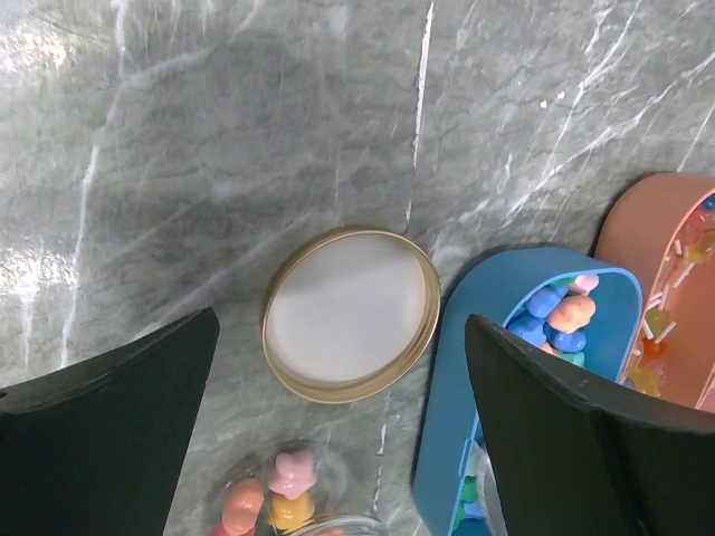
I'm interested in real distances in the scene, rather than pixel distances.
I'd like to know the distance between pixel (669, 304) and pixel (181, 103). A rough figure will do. 32 cm.
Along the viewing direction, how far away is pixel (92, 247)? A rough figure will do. 15 cm.
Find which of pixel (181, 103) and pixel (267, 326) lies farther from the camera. Pixel (267, 326).
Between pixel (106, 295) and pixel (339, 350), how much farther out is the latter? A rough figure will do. 5 cm.
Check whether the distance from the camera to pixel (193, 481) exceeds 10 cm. Yes.
